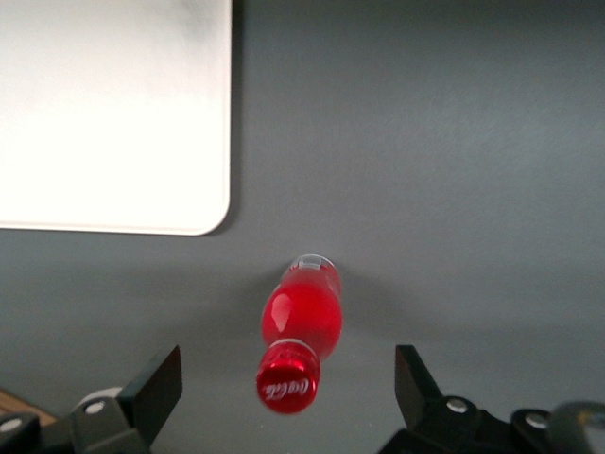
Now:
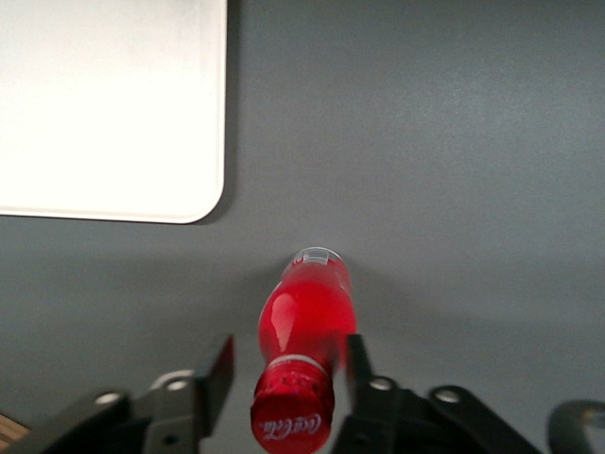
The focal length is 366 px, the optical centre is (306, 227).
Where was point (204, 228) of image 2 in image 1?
[210, 239]
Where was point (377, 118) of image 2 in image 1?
[363, 142]
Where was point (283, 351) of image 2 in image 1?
[280, 336]
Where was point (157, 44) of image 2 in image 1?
[170, 80]
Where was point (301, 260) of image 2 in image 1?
[297, 266]
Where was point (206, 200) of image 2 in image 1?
[213, 215]
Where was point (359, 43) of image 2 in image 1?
[346, 78]
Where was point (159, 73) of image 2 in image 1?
[172, 104]
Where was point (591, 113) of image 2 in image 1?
[548, 136]
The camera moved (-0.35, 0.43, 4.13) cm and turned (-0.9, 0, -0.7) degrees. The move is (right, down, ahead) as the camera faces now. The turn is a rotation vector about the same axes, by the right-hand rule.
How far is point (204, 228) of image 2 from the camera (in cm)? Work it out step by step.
Same point in image 1: (210, 239)
Lens distortion: small
Without the rotation = (210, 239) rotated by (0.9, 0, 0.7) degrees = (210, 232)
Disparity in x = 210 - 204 = 6 px, too small to triangulate
Depth ~ 29.9 cm
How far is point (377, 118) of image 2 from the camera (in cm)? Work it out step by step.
Same point in image 1: (363, 142)
Lens distortion: small
Without the rotation = (363, 142) rotated by (0.9, 0, 0.7) degrees = (364, 137)
Disparity in y = 137 - 118 = 19 px
Pixels from centre = 137 - 227 = -90 px
Depth = (focal length * move down - pixels from centre * move ahead) / disparity = (366 * 0.43 - (-90) * 4.13) / 19 = (157.38 - (-371.7)) / 19 = 529.08 / 19 = 27.8 cm
